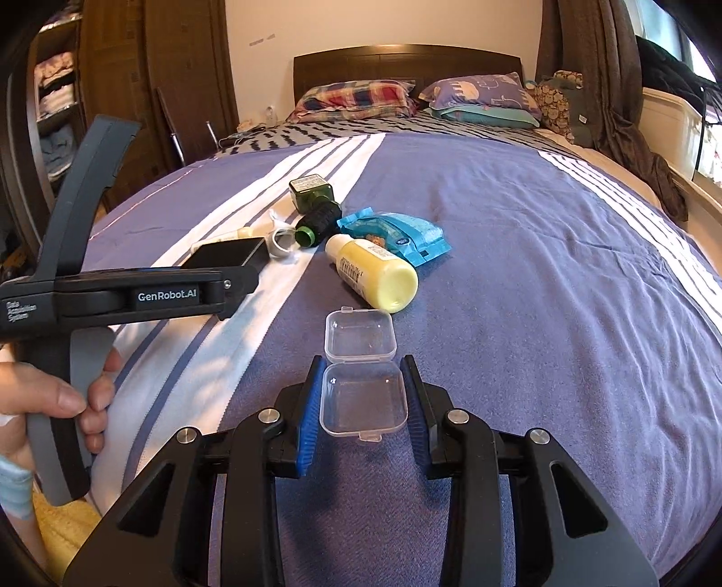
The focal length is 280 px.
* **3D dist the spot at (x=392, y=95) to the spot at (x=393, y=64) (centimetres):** 43.6
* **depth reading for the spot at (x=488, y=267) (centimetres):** 18.7
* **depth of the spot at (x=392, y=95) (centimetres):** 110.4
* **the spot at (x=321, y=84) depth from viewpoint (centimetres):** 138.1
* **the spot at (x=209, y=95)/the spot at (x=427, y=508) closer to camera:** spot at (x=427, y=508)
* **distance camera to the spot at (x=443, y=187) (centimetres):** 32.4
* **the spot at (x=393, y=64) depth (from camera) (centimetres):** 123.9
